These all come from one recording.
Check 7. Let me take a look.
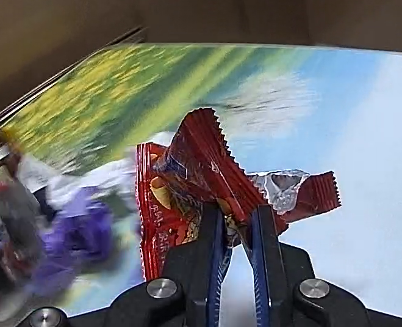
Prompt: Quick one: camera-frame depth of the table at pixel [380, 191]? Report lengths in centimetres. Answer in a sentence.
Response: Measured from the camera, the table at pixel [380, 191] is 23.9 cm away.

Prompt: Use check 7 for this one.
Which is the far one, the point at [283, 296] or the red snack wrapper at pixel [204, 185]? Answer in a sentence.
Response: Measured from the camera, the farther of the point at [283, 296] and the red snack wrapper at pixel [204, 185] is the red snack wrapper at pixel [204, 185].

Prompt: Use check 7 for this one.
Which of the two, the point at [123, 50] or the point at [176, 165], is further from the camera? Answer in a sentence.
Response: Between the point at [123, 50] and the point at [176, 165], the object deeper in the scene is the point at [123, 50].

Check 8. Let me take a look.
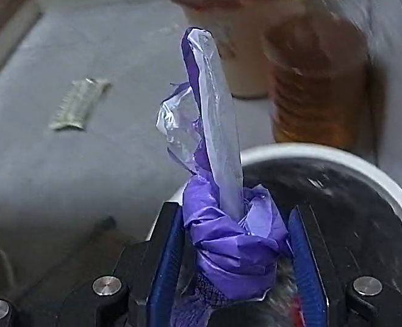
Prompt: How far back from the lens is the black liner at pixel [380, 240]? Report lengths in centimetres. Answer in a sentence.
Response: The black liner at pixel [380, 240] sits 33.8 cm from the camera.

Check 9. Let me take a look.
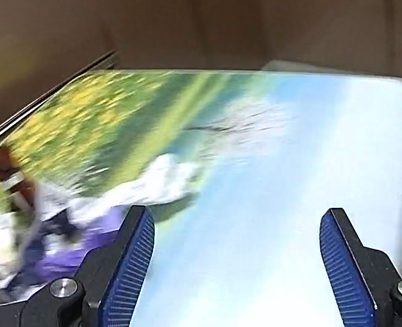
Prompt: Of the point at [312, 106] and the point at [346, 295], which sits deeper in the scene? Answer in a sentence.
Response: For the point at [312, 106] versus the point at [346, 295], the deeper object is the point at [312, 106].

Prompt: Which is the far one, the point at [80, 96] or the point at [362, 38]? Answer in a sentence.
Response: When the point at [80, 96] and the point at [362, 38] are compared by camera distance, the farther is the point at [362, 38].

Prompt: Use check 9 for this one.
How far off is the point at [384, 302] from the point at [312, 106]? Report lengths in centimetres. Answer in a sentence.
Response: From the point at [312, 106] to the point at [384, 302] it is 37.1 cm.

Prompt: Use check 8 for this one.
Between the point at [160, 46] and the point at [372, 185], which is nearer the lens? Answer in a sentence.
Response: Looking at the point at [372, 185] and the point at [160, 46], the camera sits closer to the point at [372, 185].

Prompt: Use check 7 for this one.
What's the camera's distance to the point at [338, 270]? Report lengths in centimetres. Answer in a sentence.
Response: From the lens, the point at [338, 270] is about 20.9 cm away.

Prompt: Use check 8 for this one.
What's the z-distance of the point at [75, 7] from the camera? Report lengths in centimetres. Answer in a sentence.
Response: From the lens, the point at [75, 7] is about 114.5 cm away.

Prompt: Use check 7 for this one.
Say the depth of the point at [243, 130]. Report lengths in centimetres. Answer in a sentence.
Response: The point at [243, 130] is at a depth of 34.1 cm.

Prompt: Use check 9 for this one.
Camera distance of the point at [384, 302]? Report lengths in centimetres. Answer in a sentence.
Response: The camera sees the point at [384, 302] at a depth of 7.4 cm.

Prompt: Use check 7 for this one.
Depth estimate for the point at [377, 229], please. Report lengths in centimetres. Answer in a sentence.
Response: The picture puts the point at [377, 229] at a depth of 21.9 cm.

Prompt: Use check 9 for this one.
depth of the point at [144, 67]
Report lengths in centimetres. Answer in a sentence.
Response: The depth of the point at [144, 67] is 92.5 cm.

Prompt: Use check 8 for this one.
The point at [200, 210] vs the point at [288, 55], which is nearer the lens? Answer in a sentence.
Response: The point at [200, 210] and the point at [288, 55] differ in depth, and the closer of them is the point at [200, 210].

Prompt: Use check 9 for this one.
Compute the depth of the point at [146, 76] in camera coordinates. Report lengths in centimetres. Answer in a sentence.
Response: From where the picture was taken, the point at [146, 76] is about 60.7 cm away.

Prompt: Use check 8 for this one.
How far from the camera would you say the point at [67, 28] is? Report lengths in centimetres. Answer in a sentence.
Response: The depth of the point at [67, 28] is 110.4 cm.

